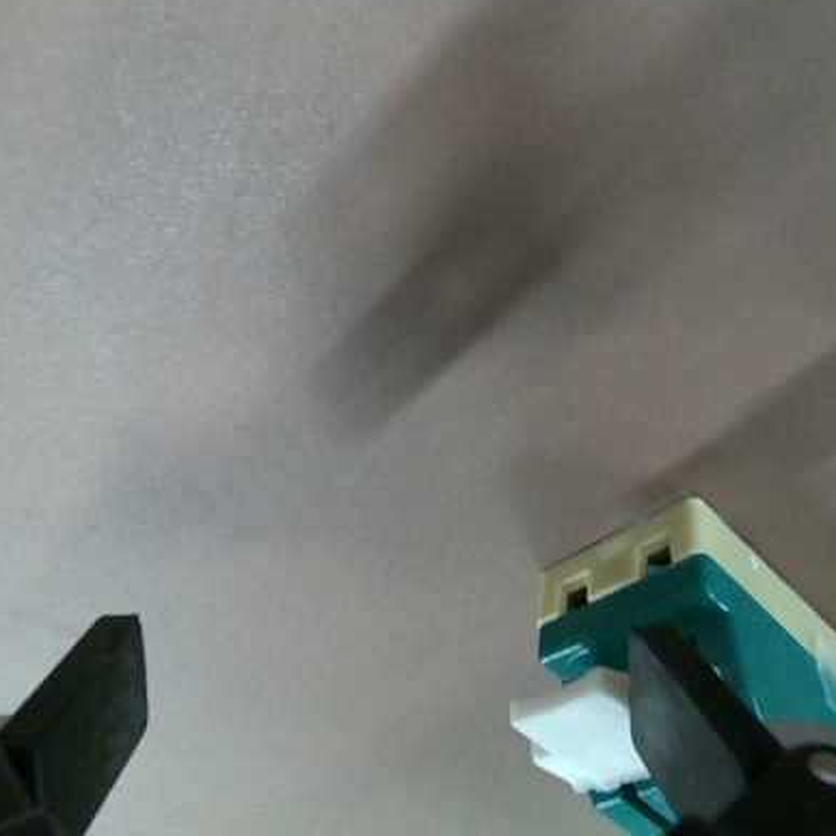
**Question:** The switch, the white lever: which is nearer to the fingertips?
**Answer:** white lever

